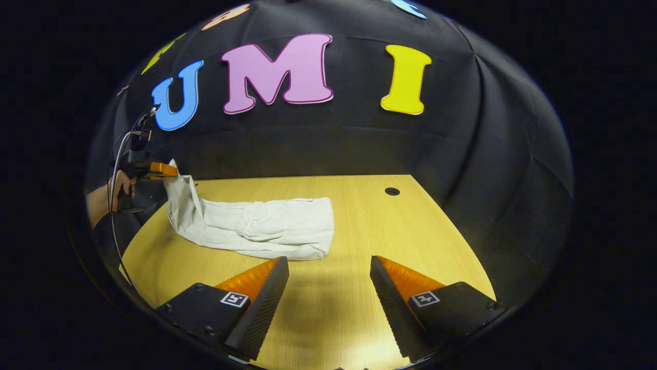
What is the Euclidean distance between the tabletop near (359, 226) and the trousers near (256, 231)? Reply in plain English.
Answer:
The Euclidean distance from the tabletop near (359, 226) to the trousers near (256, 231) measures 0.259 m.
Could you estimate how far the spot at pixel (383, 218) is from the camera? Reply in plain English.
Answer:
From the viewpoint of this photo, the spot at pixel (383, 218) is 0.430 m away.
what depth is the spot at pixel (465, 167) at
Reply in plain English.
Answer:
Measured from the camera, the spot at pixel (465, 167) is 0.511 m away.
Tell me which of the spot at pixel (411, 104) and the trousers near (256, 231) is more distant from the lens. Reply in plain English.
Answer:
Looking at the spot at pixel (411, 104) and the trousers near (256, 231), the one further back is the spot at pixel (411, 104).
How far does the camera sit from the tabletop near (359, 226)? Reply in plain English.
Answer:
The tabletop near (359, 226) lies at roughly 0.411 m from the camera.
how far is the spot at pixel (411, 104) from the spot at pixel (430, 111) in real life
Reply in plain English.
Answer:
The spot at pixel (430, 111) and the spot at pixel (411, 104) are 0.087 m apart.
